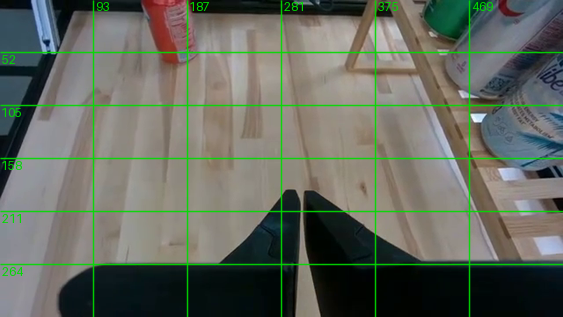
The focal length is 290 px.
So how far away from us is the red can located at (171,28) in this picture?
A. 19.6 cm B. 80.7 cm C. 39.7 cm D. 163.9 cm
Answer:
C
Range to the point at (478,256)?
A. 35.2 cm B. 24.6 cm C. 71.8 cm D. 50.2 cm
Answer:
A
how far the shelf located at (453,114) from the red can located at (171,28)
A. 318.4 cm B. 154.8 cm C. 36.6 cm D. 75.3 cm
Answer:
C
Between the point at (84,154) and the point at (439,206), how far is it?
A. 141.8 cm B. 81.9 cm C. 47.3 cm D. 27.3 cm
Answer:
C
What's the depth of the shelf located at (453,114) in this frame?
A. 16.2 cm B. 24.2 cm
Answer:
B
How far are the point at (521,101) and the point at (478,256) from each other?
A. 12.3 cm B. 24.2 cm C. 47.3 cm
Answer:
B
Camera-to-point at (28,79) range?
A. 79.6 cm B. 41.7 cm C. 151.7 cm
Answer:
B
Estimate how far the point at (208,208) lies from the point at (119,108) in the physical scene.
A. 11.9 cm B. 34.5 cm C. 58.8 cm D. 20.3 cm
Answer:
D
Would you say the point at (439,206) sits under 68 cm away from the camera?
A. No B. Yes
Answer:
B
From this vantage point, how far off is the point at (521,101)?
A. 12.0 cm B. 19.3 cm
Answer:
B
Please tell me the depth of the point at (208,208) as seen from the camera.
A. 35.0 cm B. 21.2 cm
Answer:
A
